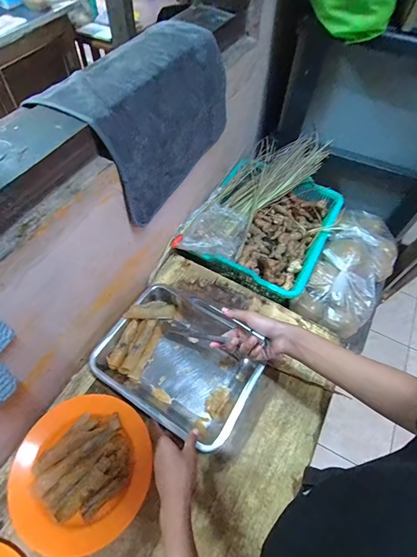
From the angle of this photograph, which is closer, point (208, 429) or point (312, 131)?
point (208, 429)

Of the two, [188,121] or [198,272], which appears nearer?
[188,121]

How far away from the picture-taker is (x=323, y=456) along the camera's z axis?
118.7 cm

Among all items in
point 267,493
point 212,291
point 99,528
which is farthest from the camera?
point 212,291

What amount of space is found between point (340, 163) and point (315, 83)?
0.728 feet

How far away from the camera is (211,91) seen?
562mm

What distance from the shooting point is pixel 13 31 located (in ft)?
3.917

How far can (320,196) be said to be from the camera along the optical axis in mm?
858

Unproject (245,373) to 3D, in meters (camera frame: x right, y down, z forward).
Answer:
(0.070, 0.184, 0.598)

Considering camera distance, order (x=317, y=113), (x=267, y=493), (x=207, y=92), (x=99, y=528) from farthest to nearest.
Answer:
(x=317, y=113)
(x=207, y=92)
(x=267, y=493)
(x=99, y=528)

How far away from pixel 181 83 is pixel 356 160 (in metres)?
0.549

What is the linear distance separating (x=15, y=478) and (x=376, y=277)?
81.2 centimetres

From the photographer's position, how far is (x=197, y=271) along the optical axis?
28.71 inches

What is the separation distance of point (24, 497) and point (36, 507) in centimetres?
2.2

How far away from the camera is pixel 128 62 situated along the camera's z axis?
46.9 centimetres

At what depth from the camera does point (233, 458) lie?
20.68 inches

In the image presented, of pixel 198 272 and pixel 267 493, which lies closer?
pixel 267 493

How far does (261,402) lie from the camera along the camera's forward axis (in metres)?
0.576

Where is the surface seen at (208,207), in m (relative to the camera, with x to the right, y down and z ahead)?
(0.000, -0.171, 0.747)

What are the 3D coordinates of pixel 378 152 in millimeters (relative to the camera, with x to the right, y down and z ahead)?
(482, -359, 884)

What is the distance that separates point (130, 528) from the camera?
468mm

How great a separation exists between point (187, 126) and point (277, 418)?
1.789ft

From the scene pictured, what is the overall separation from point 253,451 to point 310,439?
10.5 cm
